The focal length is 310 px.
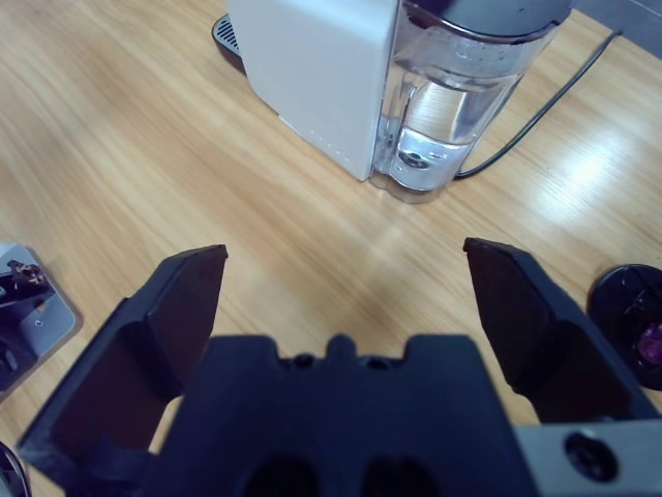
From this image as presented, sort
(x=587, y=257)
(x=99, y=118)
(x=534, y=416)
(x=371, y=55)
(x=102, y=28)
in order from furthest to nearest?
(x=102, y=28), (x=99, y=118), (x=587, y=257), (x=534, y=416), (x=371, y=55)

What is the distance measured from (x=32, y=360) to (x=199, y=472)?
0.31 meters

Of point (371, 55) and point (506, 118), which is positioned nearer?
point (371, 55)

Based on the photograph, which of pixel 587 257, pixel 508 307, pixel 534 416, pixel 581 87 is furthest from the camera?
pixel 581 87

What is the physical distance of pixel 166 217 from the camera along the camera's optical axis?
0.976 ft

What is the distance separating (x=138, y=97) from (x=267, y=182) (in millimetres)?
193

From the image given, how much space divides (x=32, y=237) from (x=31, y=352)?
0.380ft

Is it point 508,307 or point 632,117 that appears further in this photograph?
point 632,117

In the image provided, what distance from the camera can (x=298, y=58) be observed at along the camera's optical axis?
0.789 ft

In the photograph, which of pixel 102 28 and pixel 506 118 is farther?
pixel 102 28

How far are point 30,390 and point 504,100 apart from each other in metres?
0.42

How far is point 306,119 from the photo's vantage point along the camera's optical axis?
298mm

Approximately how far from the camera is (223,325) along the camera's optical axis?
0.26 meters

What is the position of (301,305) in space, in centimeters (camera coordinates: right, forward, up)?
(-3.4, 27.0, -3.8)

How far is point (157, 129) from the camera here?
33.2 centimetres

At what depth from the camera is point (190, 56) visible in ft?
1.21

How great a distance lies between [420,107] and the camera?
0.20 m

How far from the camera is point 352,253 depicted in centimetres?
28.8

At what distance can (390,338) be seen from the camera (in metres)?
0.26

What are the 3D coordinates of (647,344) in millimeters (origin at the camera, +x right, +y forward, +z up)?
(241, 234, -63)

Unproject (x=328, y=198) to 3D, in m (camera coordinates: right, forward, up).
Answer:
(-0.011, 0.307, 0.065)

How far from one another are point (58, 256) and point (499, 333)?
365mm

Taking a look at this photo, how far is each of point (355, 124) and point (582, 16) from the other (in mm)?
425
